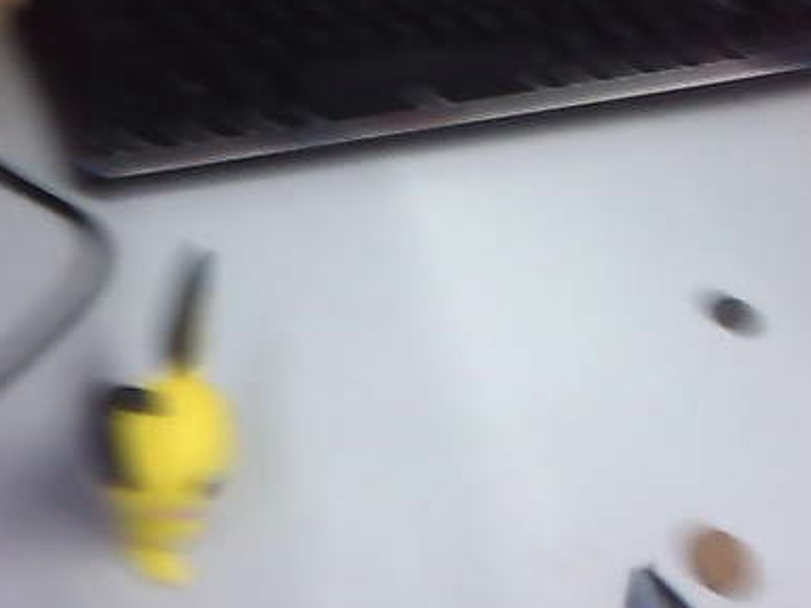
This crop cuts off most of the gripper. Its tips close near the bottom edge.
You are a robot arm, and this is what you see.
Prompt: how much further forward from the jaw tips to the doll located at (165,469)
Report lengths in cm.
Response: 9.2 cm.

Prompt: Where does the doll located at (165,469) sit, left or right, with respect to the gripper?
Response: Left.

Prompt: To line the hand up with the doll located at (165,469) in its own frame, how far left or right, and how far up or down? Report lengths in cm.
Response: Left: 3.1 cm, down: 7.7 cm.

